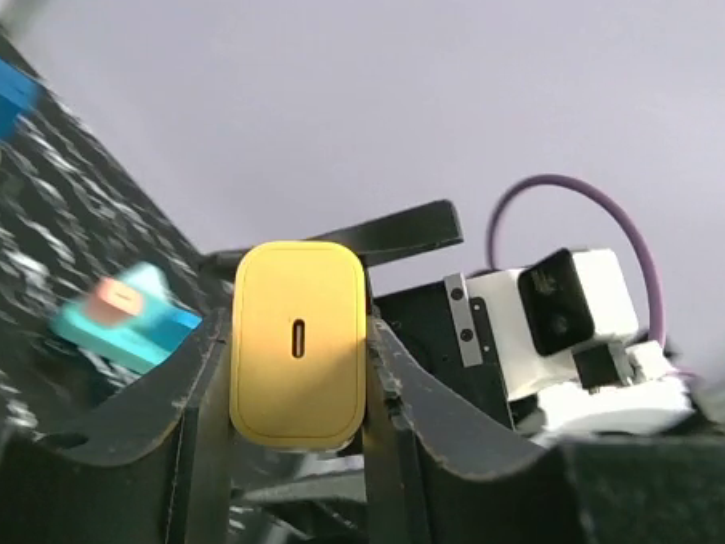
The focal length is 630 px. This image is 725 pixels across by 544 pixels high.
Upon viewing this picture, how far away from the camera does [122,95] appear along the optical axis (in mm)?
857

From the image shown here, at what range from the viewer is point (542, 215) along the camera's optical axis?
816 mm

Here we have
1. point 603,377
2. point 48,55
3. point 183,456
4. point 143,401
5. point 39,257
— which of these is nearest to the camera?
point 183,456

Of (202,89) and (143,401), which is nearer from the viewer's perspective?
(143,401)

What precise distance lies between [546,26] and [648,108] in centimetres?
15.3

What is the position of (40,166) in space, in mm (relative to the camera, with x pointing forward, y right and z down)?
(723, -391, -128)

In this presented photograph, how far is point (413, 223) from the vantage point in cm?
29.3

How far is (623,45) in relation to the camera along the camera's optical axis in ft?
2.386

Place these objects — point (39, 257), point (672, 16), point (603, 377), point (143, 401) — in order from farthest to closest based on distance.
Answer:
point (672, 16) > point (39, 257) > point (603, 377) > point (143, 401)

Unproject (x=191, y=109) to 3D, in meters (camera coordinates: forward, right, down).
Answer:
(0.845, -0.238, -0.226)

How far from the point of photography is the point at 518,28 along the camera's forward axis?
73.7 cm

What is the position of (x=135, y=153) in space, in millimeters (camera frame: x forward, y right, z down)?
(873, -329, -172)

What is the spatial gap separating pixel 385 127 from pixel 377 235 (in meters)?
0.546

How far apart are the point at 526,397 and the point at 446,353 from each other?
0.044 metres

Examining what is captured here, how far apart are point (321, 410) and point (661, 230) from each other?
0.777 m

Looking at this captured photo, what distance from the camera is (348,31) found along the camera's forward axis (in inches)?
30.37

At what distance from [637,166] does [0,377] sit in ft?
2.396

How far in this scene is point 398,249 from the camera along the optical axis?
0.289 metres

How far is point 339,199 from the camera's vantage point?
85.4 centimetres

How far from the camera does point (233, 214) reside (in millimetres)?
890

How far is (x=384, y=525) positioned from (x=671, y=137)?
2.559 feet

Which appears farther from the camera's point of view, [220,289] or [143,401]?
[220,289]

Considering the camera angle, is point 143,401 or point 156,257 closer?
point 143,401
